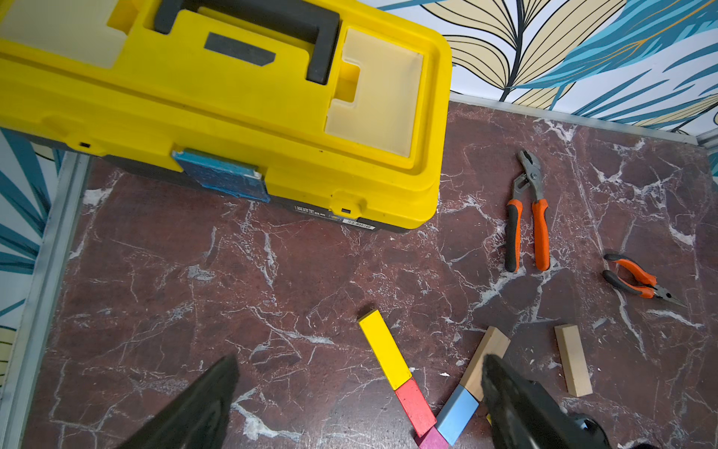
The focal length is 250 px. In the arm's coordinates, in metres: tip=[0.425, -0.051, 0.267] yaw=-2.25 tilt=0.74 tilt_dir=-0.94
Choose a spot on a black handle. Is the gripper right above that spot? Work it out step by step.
Black handle: at (300, 19)
Spot straight below the gripper: (314, 311)
Offset right in the image ≈ -0.033 m
Offset up in the image ≈ 0.224 m
Image right, in the arm's axes = (cos(yaw), sin(yaw)) = (cos(-2.25), sin(-2.25)) = (-0.628, -0.778)
Image up, in the arm's axes = (-sin(yaw), cos(yaw)) = (0.778, -0.628)
Move = offset right · image right + offset up · image up = -0.033 · (-0.628, -0.778) + 0.224 · (0.778, -0.628) = (0.195, -0.115) m
Target = tip + move = (0.425, -0.051) + (0.195, -0.115) = (0.620, -0.166) m
Distance to move = √(0.195² + (-0.115)²) = 0.226 m
Lined up (within 0.02 m)? 0.226 ≥ 0.02, so no
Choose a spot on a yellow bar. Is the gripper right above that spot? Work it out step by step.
Yellow bar: at (382, 343)
Spot straight below the gripper: (314, 311)
Offset right in the image ≈ 0.087 m
Offset up in the image ≈ -0.036 m
Image right, in the arm's axes = (cos(yaw), sin(yaw)) = (cos(-2.25), sin(-2.25)) = (-0.628, -0.778)
Image up, in the arm's axes = (-sin(yaw), cos(yaw)) = (0.778, -0.628)
Move = offset right · image right + offset up · image up = 0.087 · (-0.628, -0.778) + (-0.036) · (0.778, -0.628) = (-0.083, -0.045) m
Target = tip + move = (0.425, -0.051) + (-0.083, -0.045) = (0.342, -0.096) m
Distance to move = √((-0.083)² + (-0.045)²) = 0.094 m
Lined up (within 0.02 m)? 0.094 ≥ 0.02, so no
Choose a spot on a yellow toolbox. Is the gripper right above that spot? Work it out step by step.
Yellow toolbox: at (285, 101)
Spot straight below the gripper: (314, 311)
Offset right in the image ≈ -0.040 m
Offset up in the image ≈ 0.153 m
Image right, in the arm's axes = (cos(yaw), sin(yaw)) = (cos(-2.25), sin(-2.25)) = (-0.628, -0.778)
Image up, in the arm's axes = (-sin(yaw), cos(yaw)) = (0.778, -0.628)
Move = offset right · image right + offset up · image up = -0.040 · (-0.628, -0.778) + 0.153 · (0.778, -0.628) = (0.144, -0.065) m
Target = tip + move = (0.425, -0.051) + (0.144, -0.065) = (0.569, -0.116) m
Distance to move = √(0.144² + (-0.065)²) = 0.158 m
Lined up (within 0.02 m)? 0.158 ≥ 0.02, so no
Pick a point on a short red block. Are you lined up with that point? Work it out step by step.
Short red block: at (422, 418)
Spot straight below the gripper: (314, 311)
Offset right in the image ≈ 0.139 m
Offset up in the image ≈ -0.121 m
Image right, in the arm's axes = (cos(yaw), sin(yaw)) = (cos(-2.25), sin(-2.25)) = (-0.628, -0.778)
Image up, in the arm's axes = (-sin(yaw), cos(yaw)) = (0.778, -0.628)
Move = offset right · image right + offset up · image up = 0.139 · (-0.628, -0.778) + (-0.121) · (0.778, -0.628) = (-0.181, -0.032) m
Target = tip + move = (0.425, -0.051) + (-0.181, -0.032) = (0.244, -0.083) m
Distance to move = √((-0.181)² + (-0.032)²) = 0.184 m
Lined up (within 0.02 m)? 0.184 ≥ 0.02, so no
